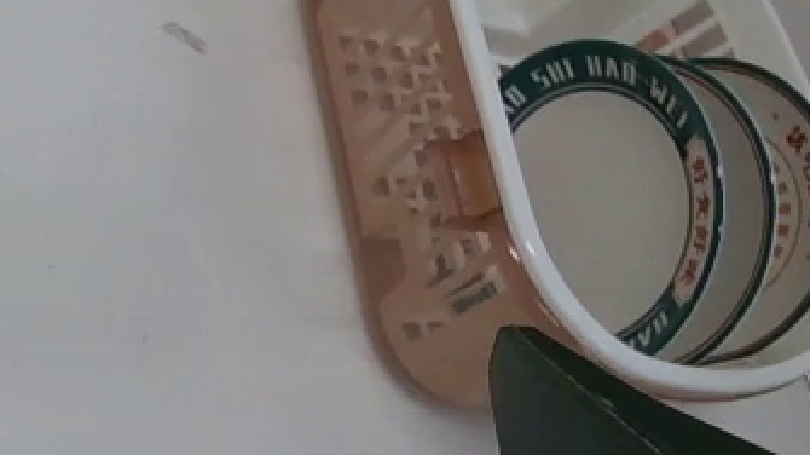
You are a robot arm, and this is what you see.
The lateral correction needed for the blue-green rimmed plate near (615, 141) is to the right.
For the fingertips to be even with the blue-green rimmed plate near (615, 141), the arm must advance 29.9 centimetres.
